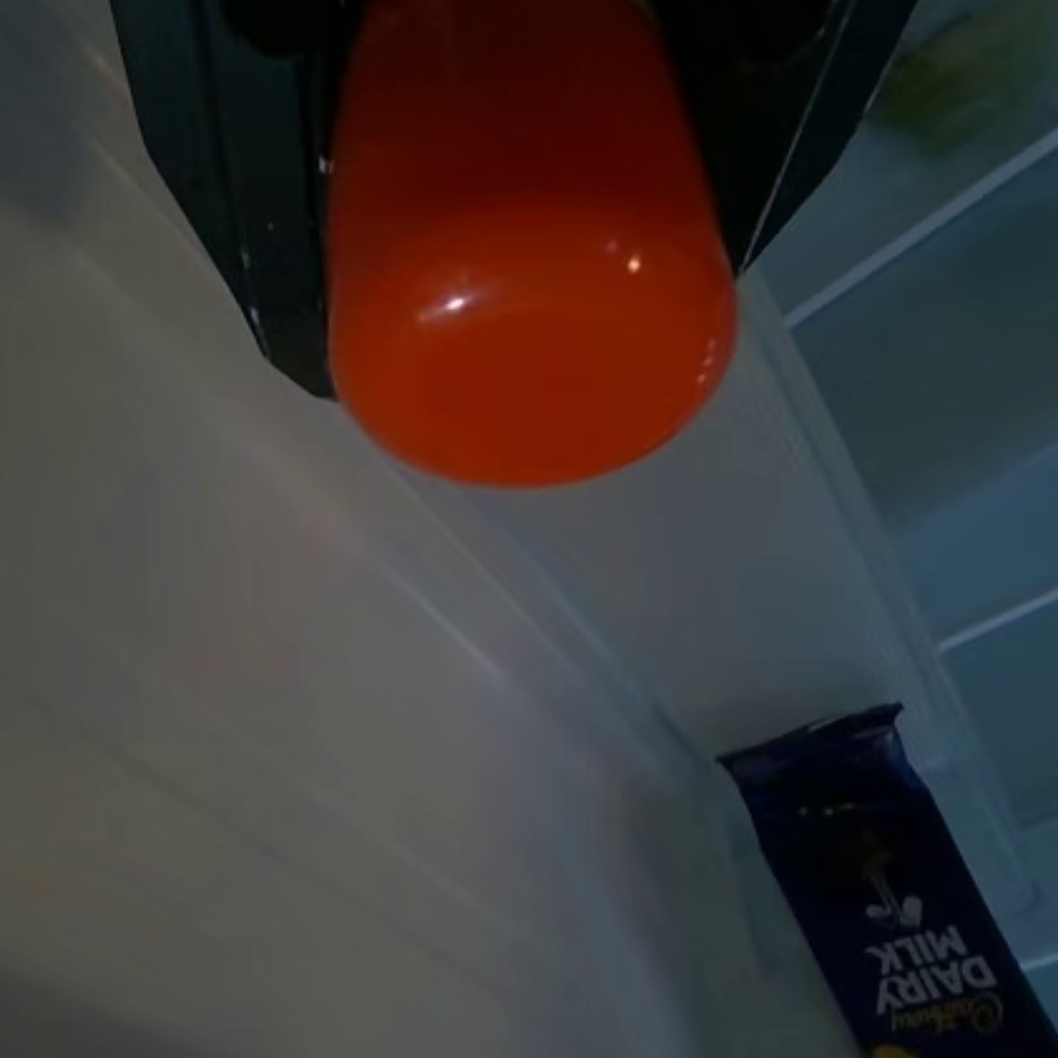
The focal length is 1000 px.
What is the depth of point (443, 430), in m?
0.072
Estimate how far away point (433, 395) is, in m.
0.069
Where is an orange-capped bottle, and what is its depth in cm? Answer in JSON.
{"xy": [526, 224], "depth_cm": 6.2}
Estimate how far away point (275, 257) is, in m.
0.078
